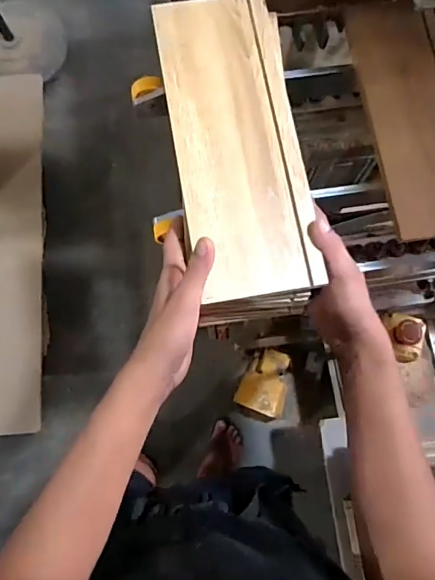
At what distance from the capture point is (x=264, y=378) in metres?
1.357

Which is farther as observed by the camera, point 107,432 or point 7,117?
point 7,117

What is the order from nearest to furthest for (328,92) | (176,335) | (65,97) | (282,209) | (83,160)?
(176,335)
(282,209)
(328,92)
(83,160)
(65,97)

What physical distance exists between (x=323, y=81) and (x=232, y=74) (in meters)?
0.301

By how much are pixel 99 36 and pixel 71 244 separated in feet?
2.890

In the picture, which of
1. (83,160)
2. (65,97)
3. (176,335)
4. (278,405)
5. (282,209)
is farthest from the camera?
(65,97)

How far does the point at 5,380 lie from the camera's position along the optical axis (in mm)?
1435

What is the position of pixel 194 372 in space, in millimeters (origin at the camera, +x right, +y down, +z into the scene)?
(-77, 267, 1471)

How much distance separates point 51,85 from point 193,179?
163.4 cm

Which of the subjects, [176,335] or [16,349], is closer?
[176,335]

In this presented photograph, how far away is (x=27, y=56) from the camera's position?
168.9 centimetres

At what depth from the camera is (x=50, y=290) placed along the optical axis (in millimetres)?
1488

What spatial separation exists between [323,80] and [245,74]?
294 mm

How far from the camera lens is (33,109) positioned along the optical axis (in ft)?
4.863

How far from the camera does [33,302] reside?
1.422 meters

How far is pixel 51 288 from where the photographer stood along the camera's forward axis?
149.0 centimetres

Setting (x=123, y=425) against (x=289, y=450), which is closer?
(x=123, y=425)

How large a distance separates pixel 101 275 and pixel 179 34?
3.918 ft

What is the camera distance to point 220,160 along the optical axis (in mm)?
432

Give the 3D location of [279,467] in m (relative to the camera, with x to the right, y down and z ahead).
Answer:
(0.193, 0.550, 1.412)

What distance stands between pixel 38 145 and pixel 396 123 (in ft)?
4.109

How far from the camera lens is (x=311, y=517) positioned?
136.1cm

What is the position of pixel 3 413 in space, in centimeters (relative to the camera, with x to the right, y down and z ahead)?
(-67.6, 38.9, 142.8)
